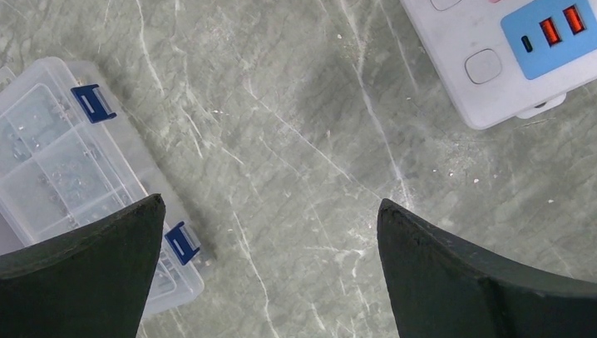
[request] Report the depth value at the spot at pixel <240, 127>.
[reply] The spot at pixel <240, 127> sits about 25.9 cm away.
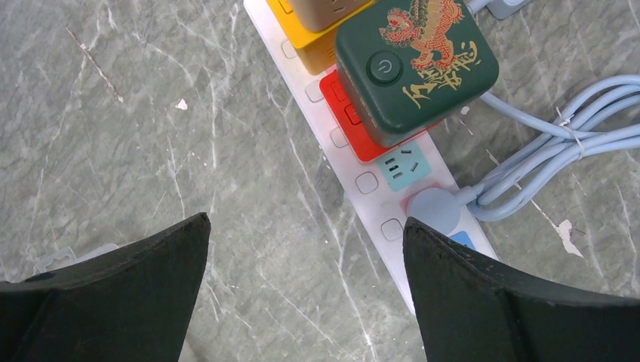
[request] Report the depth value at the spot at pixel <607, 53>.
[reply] The spot at pixel <607, 53> sits about 25.4 cm away.
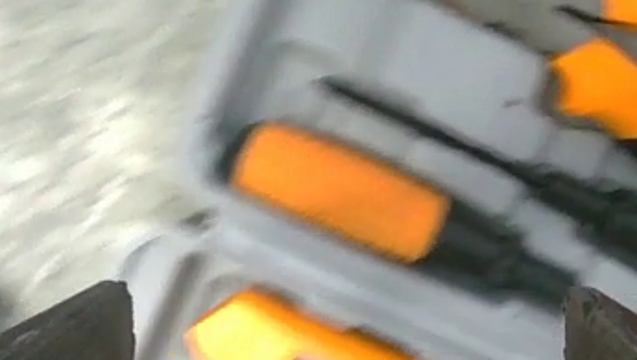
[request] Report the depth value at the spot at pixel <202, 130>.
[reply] The spot at pixel <202, 130> sits about 22.3 cm away.
